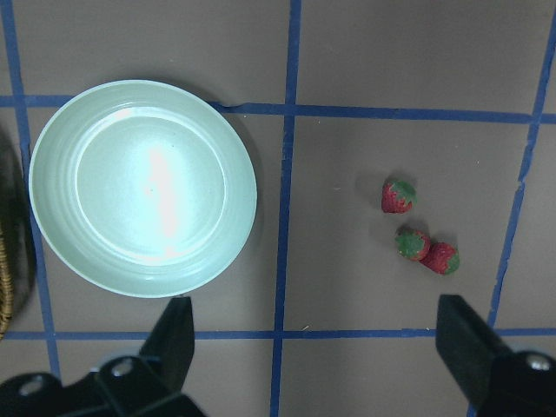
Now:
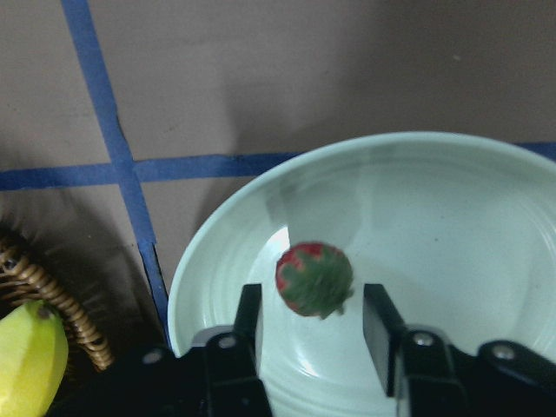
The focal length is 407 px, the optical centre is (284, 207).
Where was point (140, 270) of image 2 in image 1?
[19, 161]
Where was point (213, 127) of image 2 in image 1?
[66, 81]
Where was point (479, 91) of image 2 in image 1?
[183, 76]
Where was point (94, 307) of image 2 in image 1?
out of view
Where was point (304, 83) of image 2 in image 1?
[108, 65]
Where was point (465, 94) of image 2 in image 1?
[177, 76]
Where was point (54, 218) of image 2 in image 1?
out of view
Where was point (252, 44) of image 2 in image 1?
[86, 46]
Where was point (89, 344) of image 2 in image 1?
out of view
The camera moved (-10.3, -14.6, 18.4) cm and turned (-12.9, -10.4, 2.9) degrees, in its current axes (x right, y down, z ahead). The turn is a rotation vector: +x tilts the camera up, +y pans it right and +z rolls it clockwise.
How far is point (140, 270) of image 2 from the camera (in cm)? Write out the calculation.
Match in image 1: (19, 161)
Lens distortion: small
Corrected for the turn = (19, 161) rotated by (12.9, 10.4, -2.9) degrees = (101, 85)
Shift in y = 85 - 270 = -185 px
Pixels from centre = 85 - 207 = -122 px
Depth = (focal length · move down - pixels from centre · move ahead) / shift = (407 · (-14.6) - (-122) · 18.4) / (-185) = (-5942.2 - (-2244.8)) / (-185) = -3697.4 / (-185) = 20.0 cm
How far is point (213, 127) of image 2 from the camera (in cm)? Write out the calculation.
Match in image 1: (66, 81)
Lens distortion: small
Corrected for the turn = (66, 81) rotated by (12.9, 10.4, -2.9) degrees = (130, -3)
Shift in y = -3 - 127 = -130 px
Pixels from centre = -3 - 207 = -210 px
Depth = (focal length · move down - pixels from centre · move ahead) / shift = (407 · (-14.6) - (-210) · 18.4) / (-130) = (-5942.2 - (-3864)) / (-130) = -2078.2 / (-130) = 16.0 cm
